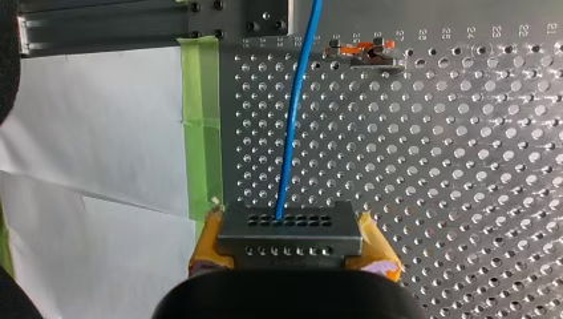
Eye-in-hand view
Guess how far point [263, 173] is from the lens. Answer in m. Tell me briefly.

0.451 m from the camera.

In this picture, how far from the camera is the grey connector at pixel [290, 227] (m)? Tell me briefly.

Approximately 0.115 m.

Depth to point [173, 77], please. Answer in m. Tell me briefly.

Looks like 0.476 m.

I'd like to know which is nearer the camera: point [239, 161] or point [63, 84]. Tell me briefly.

Pretty sure it's point [239, 161].

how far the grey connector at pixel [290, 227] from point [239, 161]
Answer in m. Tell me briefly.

Approximately 0.350 m.

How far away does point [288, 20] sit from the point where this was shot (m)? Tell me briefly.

It's roughly 0.404 m from the lens.

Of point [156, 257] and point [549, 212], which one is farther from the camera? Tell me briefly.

Point [156, 257], it's more distant.

